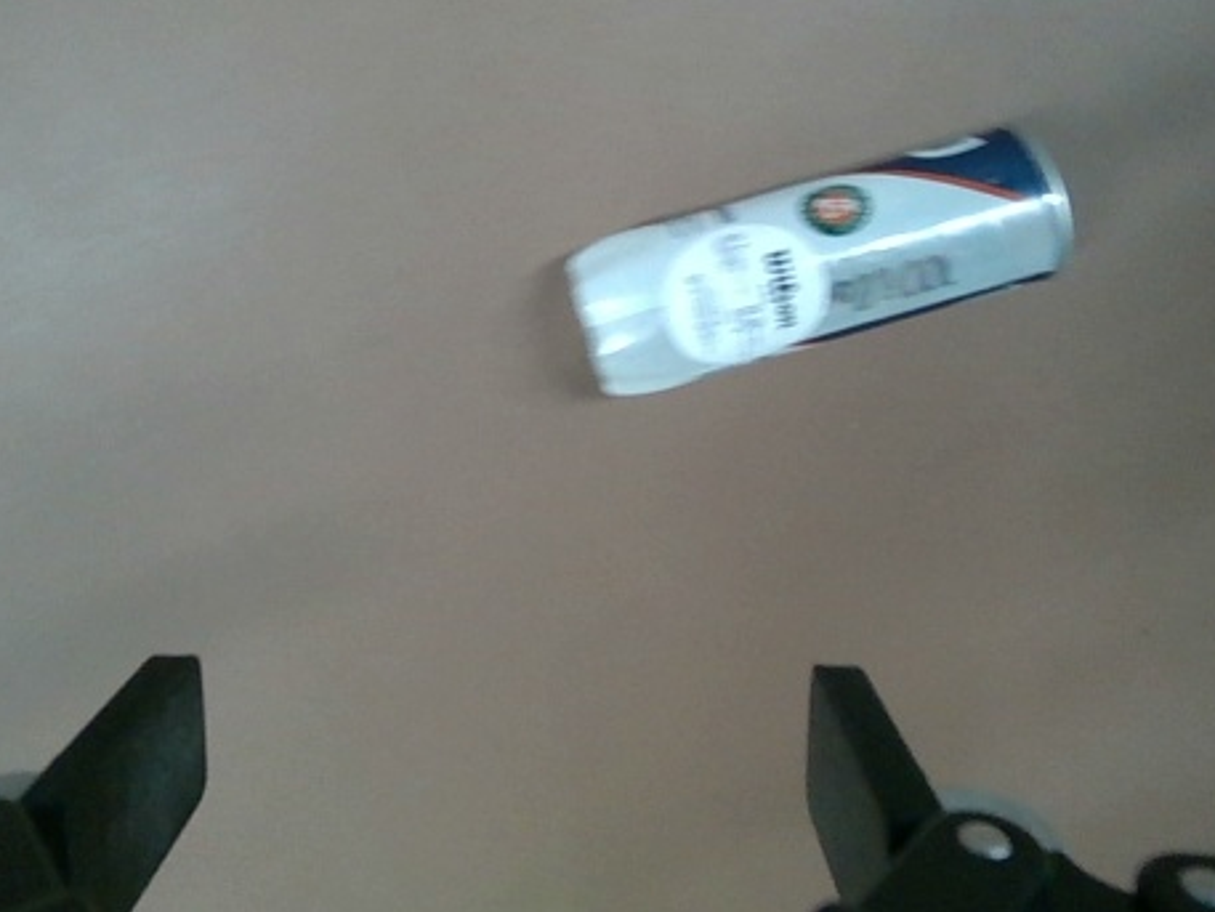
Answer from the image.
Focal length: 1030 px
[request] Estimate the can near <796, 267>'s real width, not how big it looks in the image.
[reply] 69 mm
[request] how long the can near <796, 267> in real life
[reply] 216 mm
